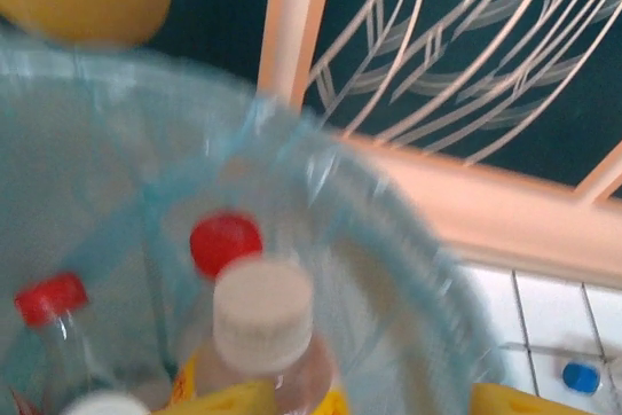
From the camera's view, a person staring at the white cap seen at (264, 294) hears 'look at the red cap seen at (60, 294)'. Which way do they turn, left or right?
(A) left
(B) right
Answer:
A
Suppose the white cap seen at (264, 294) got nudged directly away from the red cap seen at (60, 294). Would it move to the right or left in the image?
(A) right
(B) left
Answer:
A
